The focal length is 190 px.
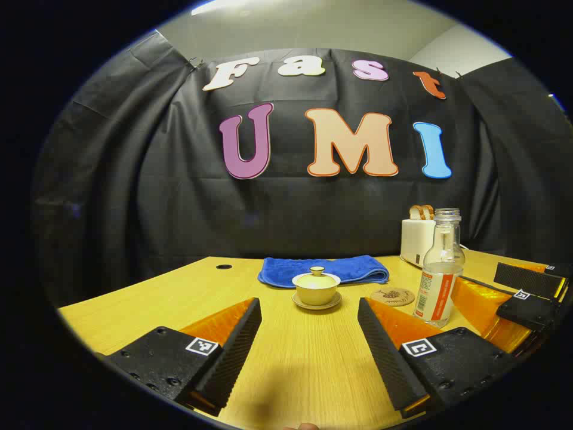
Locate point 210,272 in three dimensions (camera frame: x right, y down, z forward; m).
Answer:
(-0.234, 0.191, 0.520)

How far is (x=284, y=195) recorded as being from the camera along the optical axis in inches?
26.68

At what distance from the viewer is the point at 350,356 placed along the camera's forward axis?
0.154 meters

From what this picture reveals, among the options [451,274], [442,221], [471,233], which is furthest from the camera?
[471,233]

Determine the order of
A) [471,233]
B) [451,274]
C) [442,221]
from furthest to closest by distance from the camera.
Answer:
[471,233]
[442,221]
[451,274]

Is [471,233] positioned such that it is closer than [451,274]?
No

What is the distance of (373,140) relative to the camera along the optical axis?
0.622 meters

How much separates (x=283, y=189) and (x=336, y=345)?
579 millimetres

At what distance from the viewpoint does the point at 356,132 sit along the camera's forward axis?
0.630 m

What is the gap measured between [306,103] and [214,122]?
405 millimetres

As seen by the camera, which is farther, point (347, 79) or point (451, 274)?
point (347, 79)

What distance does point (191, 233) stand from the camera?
71.5 centimetres

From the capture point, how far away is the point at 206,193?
0.718m

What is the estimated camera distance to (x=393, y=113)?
0.615 meters

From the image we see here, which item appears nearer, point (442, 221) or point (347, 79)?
point (442, 221)

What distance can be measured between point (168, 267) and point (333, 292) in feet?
2.228

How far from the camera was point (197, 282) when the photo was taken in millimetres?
417

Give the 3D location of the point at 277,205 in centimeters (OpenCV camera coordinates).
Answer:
(-3.4, -3.8, 68.4)

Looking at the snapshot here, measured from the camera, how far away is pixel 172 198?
68.4cm

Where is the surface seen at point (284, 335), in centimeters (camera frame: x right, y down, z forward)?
(-0.9, 18.7, 21.4)

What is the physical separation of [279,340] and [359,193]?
587mm

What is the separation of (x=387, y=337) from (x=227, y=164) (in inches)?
29.65

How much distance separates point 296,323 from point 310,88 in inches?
36.22
